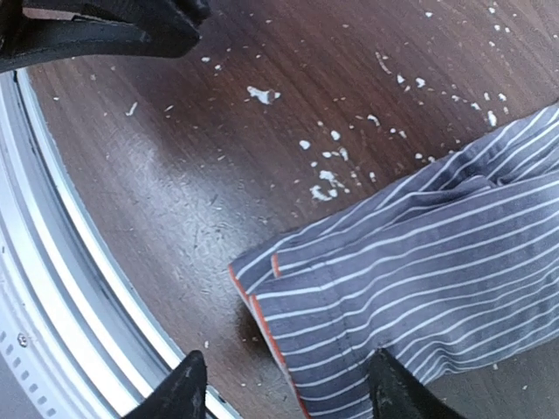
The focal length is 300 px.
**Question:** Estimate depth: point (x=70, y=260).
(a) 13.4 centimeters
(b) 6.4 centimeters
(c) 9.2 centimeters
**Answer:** a

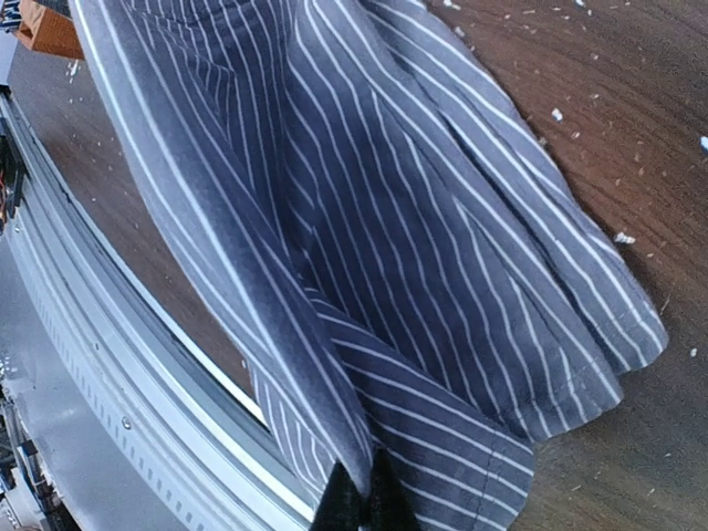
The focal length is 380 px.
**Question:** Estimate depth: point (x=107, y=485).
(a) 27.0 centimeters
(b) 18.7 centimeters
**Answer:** a

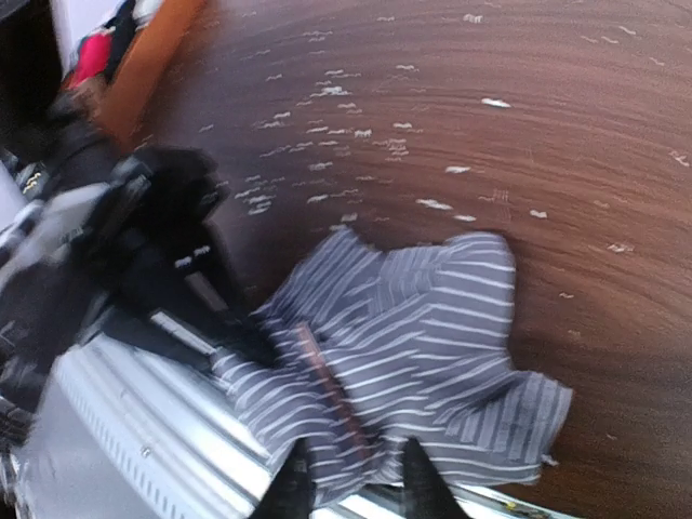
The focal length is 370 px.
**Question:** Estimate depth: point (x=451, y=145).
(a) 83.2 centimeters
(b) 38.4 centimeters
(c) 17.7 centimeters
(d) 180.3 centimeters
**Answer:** c

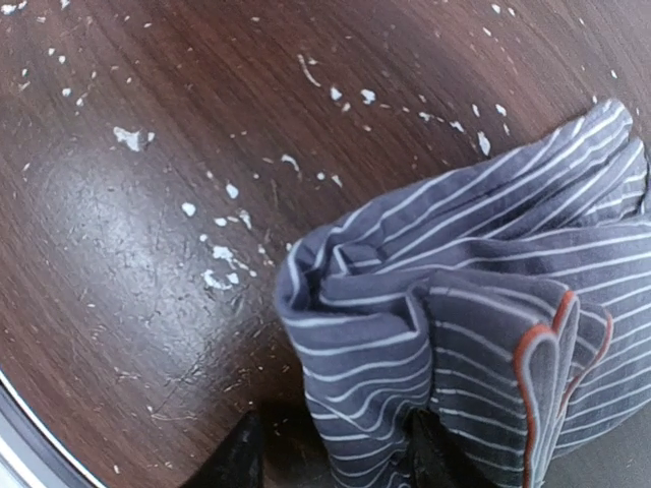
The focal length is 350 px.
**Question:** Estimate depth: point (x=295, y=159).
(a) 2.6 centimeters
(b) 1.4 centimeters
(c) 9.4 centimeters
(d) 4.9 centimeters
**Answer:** c

